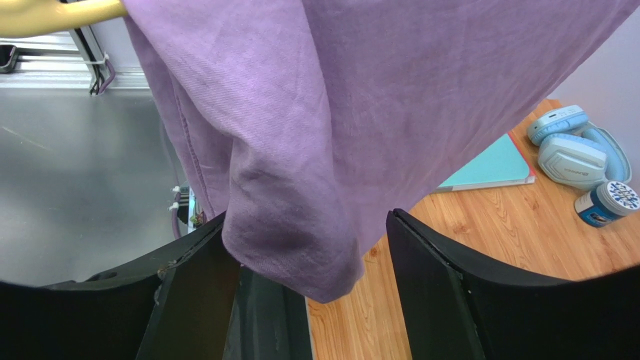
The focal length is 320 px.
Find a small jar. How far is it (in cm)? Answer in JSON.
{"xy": [610, 203], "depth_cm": 56.5}
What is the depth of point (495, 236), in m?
0.562
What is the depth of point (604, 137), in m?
0.688
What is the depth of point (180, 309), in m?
0.083
